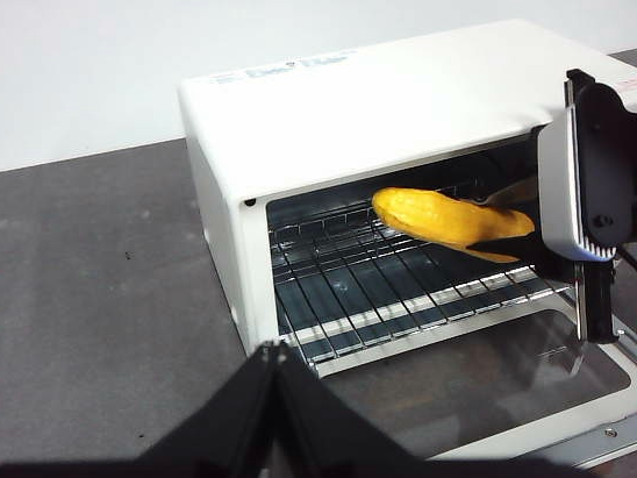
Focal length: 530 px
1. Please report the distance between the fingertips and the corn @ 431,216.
Looks like 25.5 cm.
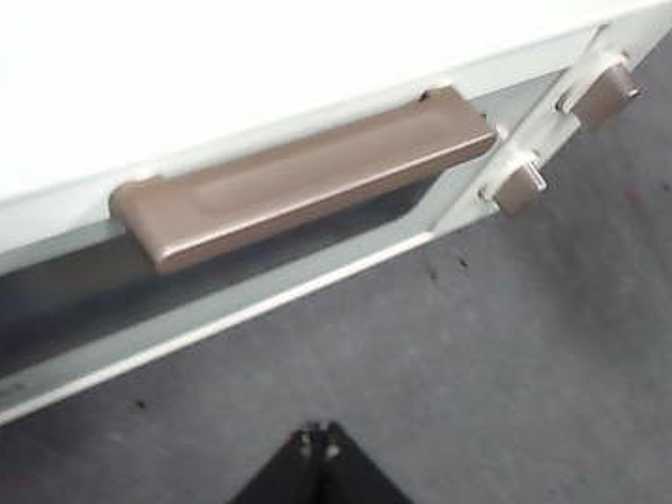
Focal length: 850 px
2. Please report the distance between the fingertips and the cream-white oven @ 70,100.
Looks like 15.3 cm.
